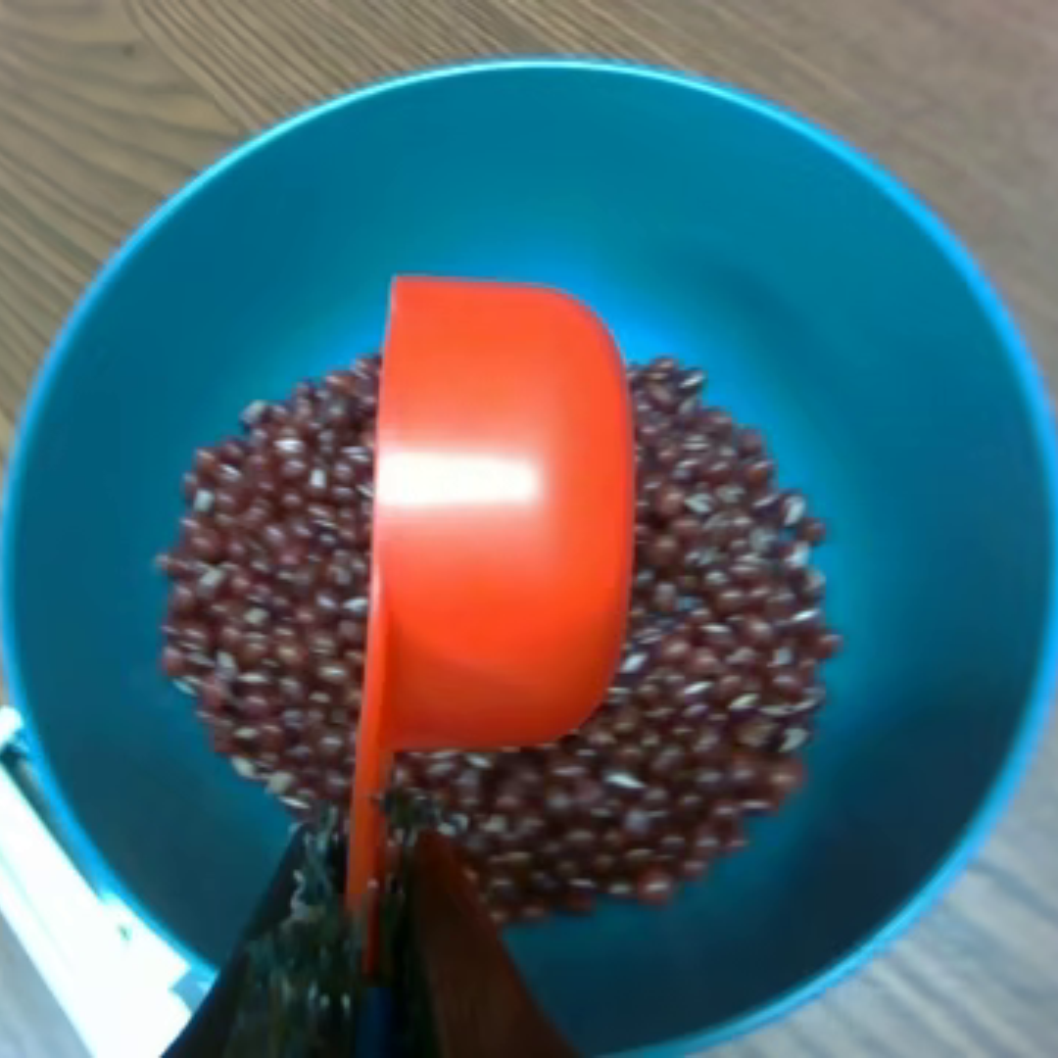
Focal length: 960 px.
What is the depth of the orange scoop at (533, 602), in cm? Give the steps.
Real size ≈ 2.8 cm
Endpoints: (371, 592), (623, 609)
Apparent size = √((623 − 371)² + (609 − 592)²) = 253 px
Depth = focal length × real size / apparent size = 960 × 2.8 / 253 = 10.6 cm
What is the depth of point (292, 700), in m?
0.19
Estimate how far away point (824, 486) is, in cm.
19.1
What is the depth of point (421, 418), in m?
0.10
